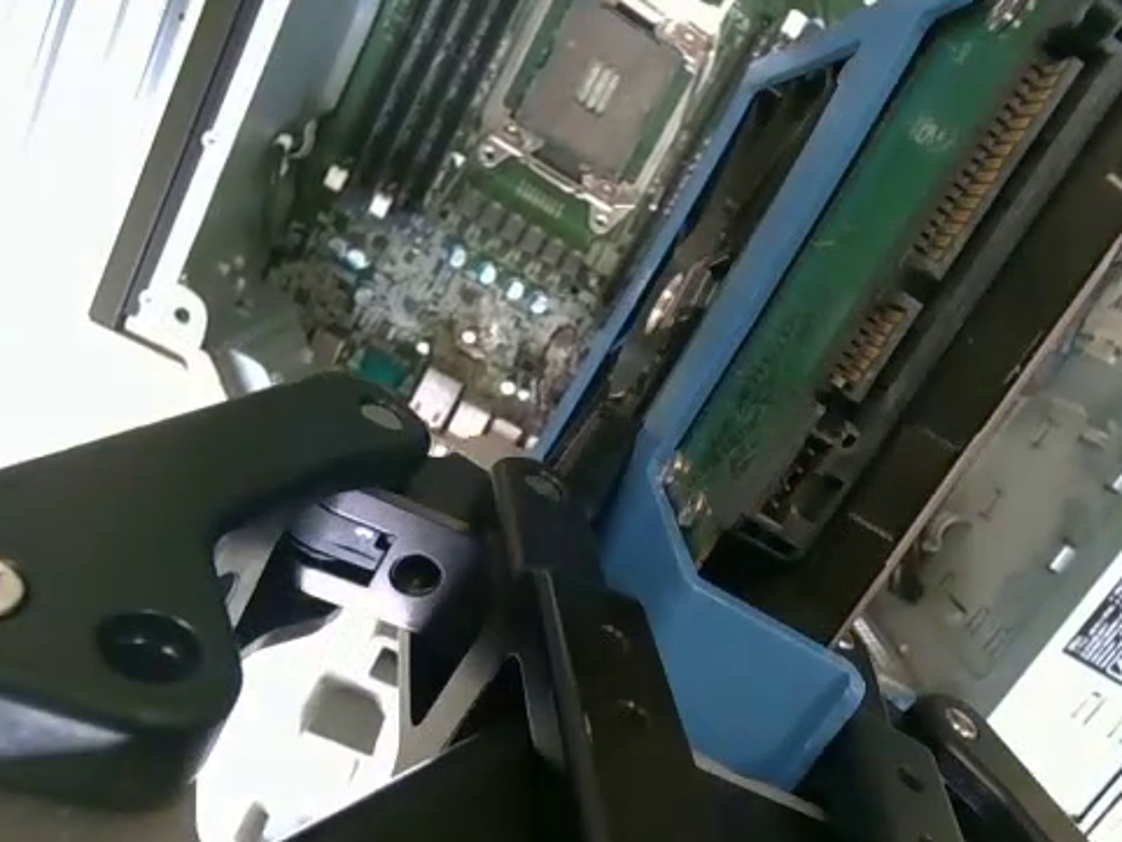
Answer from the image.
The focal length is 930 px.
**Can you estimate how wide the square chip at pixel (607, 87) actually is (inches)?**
around 2.2 in

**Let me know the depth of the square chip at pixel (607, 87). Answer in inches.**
around 15.8 in

